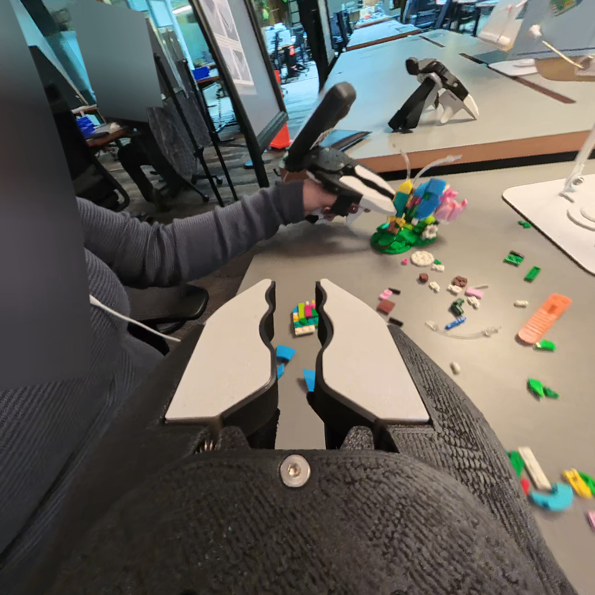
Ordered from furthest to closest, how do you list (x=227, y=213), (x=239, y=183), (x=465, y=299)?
(x=239, y=183)
(x=227, y=213)
(x=465, y=299)

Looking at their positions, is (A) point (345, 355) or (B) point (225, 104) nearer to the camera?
(A) point (345, 355)

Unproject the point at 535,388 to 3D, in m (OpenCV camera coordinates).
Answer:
(0.205, 0.078, 0.215)

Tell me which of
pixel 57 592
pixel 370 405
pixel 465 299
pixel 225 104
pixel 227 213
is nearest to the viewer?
pixel 57 592

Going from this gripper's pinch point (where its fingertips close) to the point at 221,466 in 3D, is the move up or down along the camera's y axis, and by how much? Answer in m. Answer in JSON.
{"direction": "down", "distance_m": 0.042}

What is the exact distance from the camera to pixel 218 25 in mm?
370

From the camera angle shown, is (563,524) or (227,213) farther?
(227,213)

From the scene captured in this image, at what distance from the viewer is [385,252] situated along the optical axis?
375mm

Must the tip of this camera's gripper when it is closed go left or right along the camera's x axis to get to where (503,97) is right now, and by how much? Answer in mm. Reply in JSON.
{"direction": "right", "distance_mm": 496}

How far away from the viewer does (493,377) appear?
0.761 feet

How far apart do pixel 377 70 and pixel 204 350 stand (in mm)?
1576

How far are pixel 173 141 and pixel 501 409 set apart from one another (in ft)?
8.04

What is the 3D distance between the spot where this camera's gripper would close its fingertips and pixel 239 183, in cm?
275.5

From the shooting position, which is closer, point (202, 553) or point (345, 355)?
point (202, 553)

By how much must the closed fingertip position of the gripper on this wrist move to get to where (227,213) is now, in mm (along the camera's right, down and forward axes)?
(-113, -129, 260)

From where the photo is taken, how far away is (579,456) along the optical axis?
0.606 feet

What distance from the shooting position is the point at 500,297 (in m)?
0.29

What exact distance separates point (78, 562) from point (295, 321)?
0.894 feet

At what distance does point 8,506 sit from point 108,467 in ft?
0.80

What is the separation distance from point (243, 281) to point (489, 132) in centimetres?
54.7

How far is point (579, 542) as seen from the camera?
0.16 meters

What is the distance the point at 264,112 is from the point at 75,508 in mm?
592

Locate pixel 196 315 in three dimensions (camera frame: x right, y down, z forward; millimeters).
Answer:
(-171, 30, 422)

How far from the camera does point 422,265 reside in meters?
0.34

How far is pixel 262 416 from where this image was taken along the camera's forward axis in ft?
0.24

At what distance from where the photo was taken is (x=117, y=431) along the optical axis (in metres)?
0.06

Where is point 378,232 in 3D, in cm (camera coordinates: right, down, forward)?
(12.7, -10.2, 39.2)
